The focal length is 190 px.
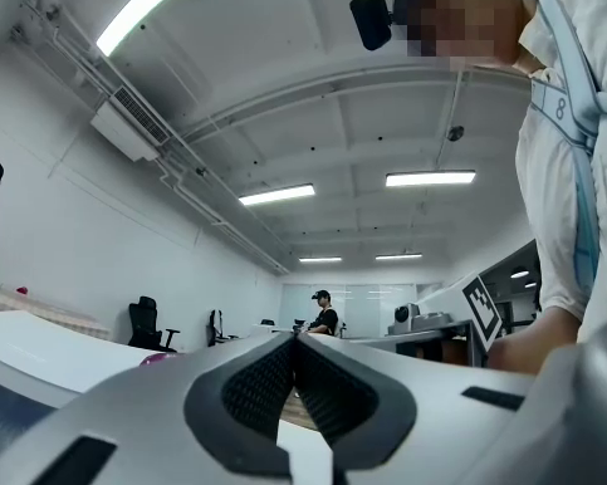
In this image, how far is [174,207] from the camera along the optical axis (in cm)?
288.2

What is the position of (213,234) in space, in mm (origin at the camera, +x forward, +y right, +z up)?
(3788, -1919, 178)

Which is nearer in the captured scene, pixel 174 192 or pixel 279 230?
pixel 174 192

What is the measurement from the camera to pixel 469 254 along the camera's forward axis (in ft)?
14.257

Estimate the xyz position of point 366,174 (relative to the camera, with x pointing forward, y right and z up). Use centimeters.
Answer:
(326.7, 114.2, 124.0)

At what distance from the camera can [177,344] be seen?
2707mm

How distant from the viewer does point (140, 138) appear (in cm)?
168.8

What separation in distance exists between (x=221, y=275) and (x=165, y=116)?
320.4 cm

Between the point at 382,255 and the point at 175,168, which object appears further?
the point at 382,255

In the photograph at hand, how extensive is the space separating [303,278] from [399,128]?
498.1 centimetres

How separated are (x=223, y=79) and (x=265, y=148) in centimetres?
128.4

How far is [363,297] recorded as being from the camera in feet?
18.036

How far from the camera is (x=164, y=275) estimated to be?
264.6 centimetres

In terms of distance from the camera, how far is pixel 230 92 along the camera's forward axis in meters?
1.778

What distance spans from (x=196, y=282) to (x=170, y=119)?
280.1cm

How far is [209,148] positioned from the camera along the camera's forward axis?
9.136 feet

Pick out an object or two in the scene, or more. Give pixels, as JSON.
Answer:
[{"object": "eggplant", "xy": [158, 358]}]

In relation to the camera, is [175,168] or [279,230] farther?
[279,230]
